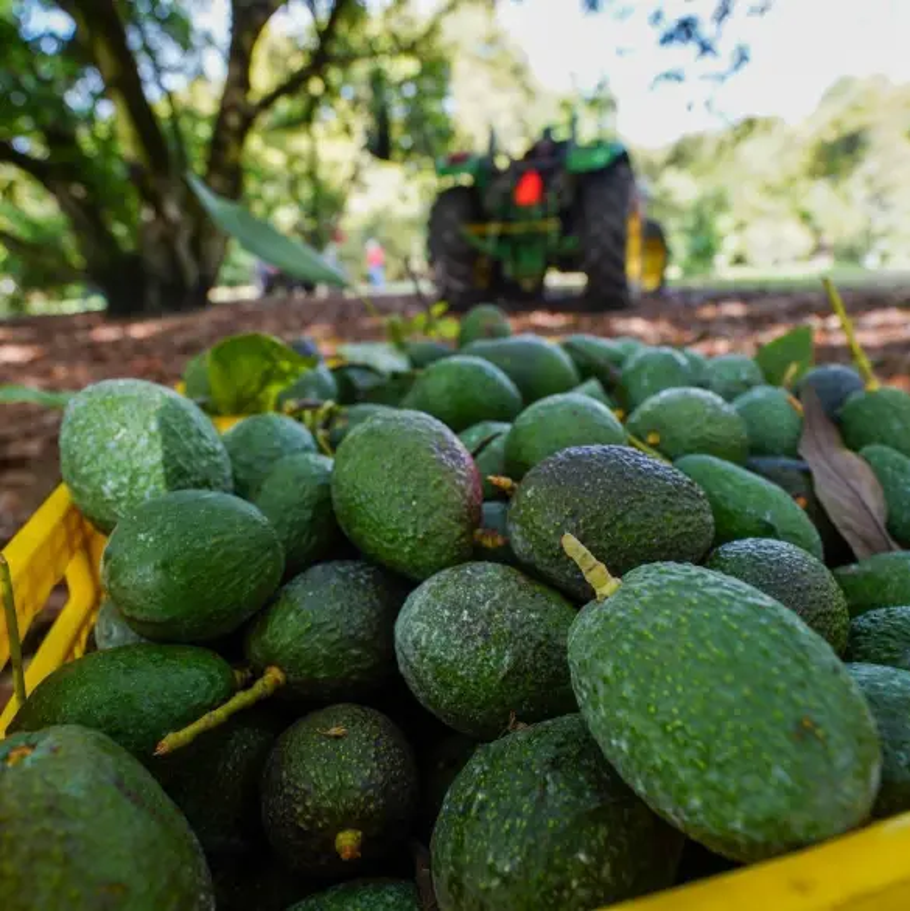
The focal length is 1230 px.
- the green avocado located at [725, 712] length estimate (inches): 4.5
- width of the green avocado located at [725, 712] in scene (inches): 3.1
- the dry brown leaf located at [843, 482] depth (from camera) (inches): 24.4
